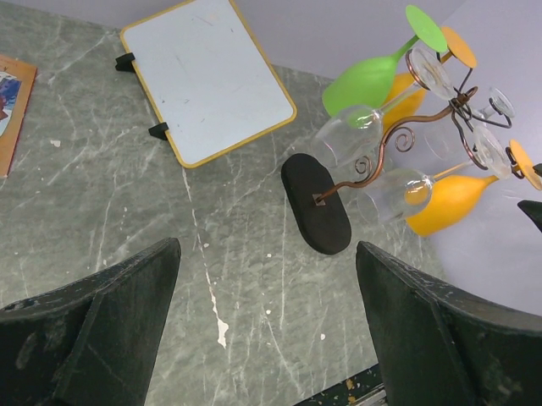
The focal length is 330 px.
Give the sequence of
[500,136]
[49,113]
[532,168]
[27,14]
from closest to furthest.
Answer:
1. [532,168]
2. [49,113]
3. [27,14]
4. [500,136]

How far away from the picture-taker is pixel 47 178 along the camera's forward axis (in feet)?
1.443

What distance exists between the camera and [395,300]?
10.4cm

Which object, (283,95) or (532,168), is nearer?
(532,168)

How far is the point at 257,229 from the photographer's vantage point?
57.5 cm

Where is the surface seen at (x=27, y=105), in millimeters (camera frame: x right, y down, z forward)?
(-347, -143, 469)

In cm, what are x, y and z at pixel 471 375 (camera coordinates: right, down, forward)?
(4.2, 3.6, 6.8)

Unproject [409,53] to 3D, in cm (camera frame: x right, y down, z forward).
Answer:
(14.8, -16.1, 34.9)

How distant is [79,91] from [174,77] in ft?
0.496

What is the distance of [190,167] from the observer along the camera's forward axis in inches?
20.74

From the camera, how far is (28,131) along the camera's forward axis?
0.454m

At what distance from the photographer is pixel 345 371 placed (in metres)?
0.534

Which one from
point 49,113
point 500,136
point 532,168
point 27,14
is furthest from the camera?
point 500,136

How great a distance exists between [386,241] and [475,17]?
563 mm

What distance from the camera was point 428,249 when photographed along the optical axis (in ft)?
2.636

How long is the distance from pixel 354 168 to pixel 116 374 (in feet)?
2.491

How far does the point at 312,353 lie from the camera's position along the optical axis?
52.0cm

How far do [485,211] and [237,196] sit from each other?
584mm

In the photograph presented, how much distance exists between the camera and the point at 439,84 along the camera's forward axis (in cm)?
35.7

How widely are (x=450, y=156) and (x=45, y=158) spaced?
84.6 cm

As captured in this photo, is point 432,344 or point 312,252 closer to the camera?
point 432,344

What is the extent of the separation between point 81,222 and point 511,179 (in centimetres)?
83.0

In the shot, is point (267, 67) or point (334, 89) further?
point (267, 67)
